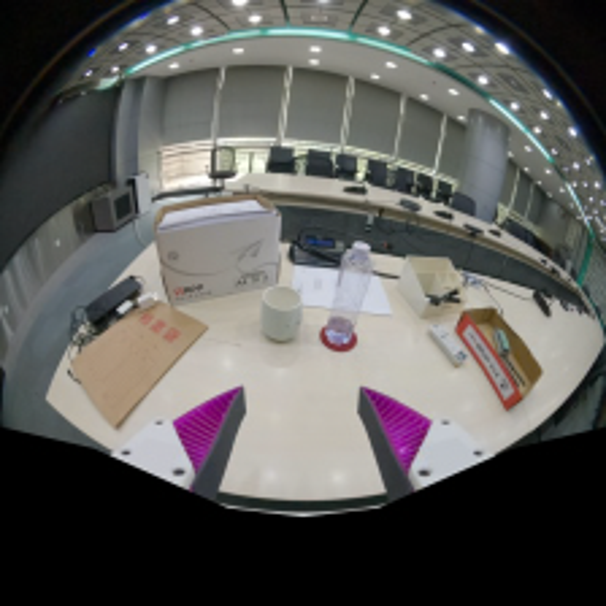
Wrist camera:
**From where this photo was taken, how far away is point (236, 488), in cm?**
26.7 cm, roughly.

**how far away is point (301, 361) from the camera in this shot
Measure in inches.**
19.3 in from the camera.

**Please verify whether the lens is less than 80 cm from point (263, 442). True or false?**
true

